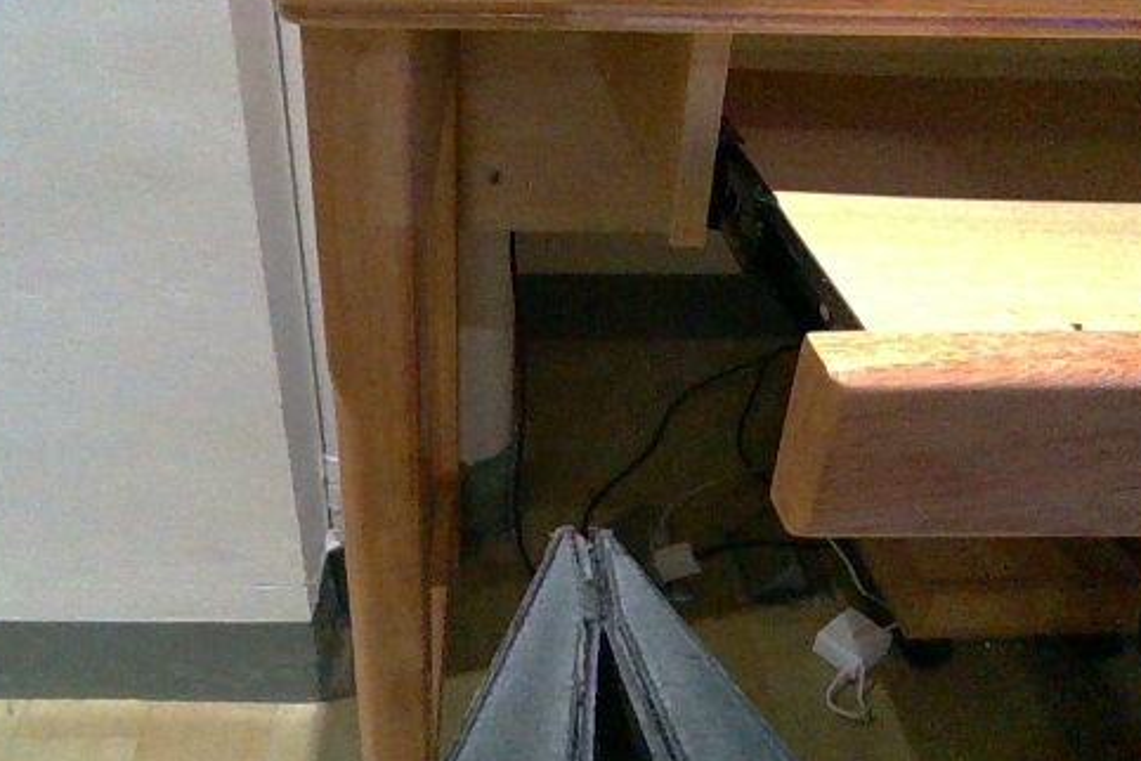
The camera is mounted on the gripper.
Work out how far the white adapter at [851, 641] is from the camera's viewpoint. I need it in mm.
981
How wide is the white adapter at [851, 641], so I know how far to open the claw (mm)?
57
